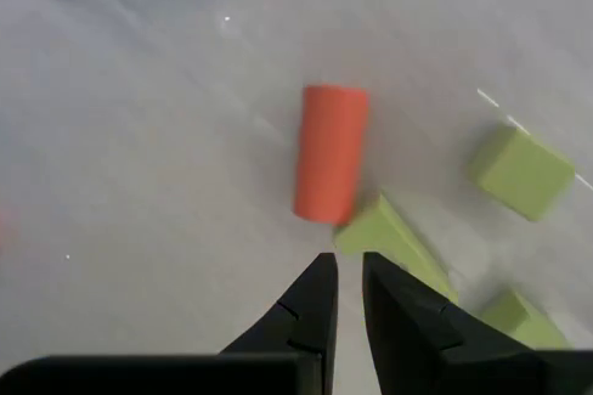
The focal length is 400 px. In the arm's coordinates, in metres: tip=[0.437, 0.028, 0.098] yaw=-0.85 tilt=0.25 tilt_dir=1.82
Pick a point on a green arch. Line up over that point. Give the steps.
Green arch: pixel (394, 241)
Where the gripper would land: (379, 211)
Offset right in the picture ≈ 0.007 m
Offset up in the picture ≈ -0.013 m
Picture right, in the arm's axes = (cos(yaw), sin(yaw)) = (cos(-0.85), sin(-0.85)) = (0.660, -0.751)
Picture up, in the arm's axes = (-sin(yaw), cos(yaw)) = (0.751, 0.660)
Move = offset right · picture right + offset up · picture up = 0.007 · (0.660, -0.751) + (-0.013) · (0.751, 0.660) = (-0.005, -0.014) m
Goal = tip + move = (0.437, 0.028) + (-0.005, -0.014) = (0.432, 0.014) m
Length of the move = √((-0.005)² + (-0.014)²) = 0.015 m
Already lined up (within 0.02 m)? 0.015 < 0.02, so yes
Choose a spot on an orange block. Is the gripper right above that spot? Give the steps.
Orange block: pixel (331, 171)
Where the gripper would land: (379, 211)
Offset right in the picture ≈ -0.023 m
Offset up in the picture ≈ 0.016 m
Picture right, in the arm's axes = (cos(yaw), sin(yaw)) = (cos(-0.85), sin(-0.85)) = (0.660, -0.751)
Picture up, in the arm's axes = (-sin(yaw), cos(yaw)) = (0.751, 0.660)
Move = offset right · picture right + offset up · picture up = -0.023 · (0.660, -0.751) + 0.016 · (0.751, 0.660) = (-0.003, 0.028) m
Goal = tip + move = (0.437, 0.028) + (-0.003, 0.028) = (0.434, 0.056) m
Length of the move = √((-0.003)² + 0.028²) = 0.028 m
Lined up (within 0.02 m)? 0.028 ≥ 0.02, so no
